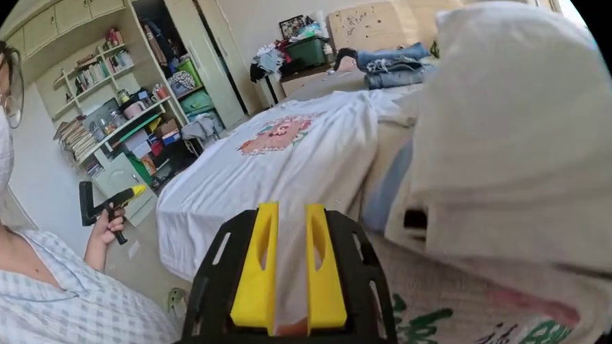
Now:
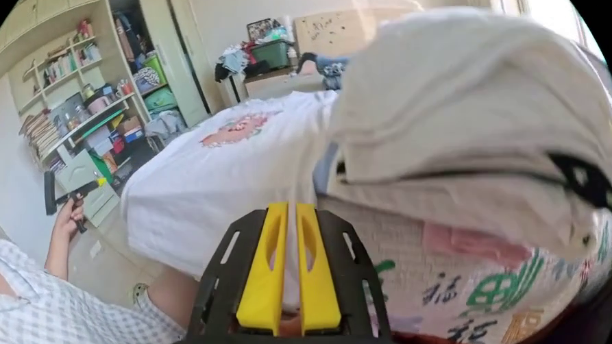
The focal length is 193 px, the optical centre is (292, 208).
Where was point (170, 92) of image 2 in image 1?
[206, 95]
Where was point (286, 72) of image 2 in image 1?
[323, 69]
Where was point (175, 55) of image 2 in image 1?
[208, 58]
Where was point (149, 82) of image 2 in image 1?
[184, 85]
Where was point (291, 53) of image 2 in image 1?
[327, 49]
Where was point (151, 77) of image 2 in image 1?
[186, 81]
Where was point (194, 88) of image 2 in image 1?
[231, 90]
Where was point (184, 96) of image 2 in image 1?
[221, 98]
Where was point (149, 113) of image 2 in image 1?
[186, 116]
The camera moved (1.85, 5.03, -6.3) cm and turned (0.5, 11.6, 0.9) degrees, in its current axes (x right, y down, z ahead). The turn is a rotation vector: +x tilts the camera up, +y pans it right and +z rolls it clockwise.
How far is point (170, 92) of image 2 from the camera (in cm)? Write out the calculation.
Match in image 1: (206, 95)
Lens distortion: too large to triangulate
Depth ≈ 223.3 cm
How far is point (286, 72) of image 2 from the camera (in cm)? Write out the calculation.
Match in image 1: (323, 69)
Lens distortion: too large to triangulate
Depth ≈ 198.9 cm
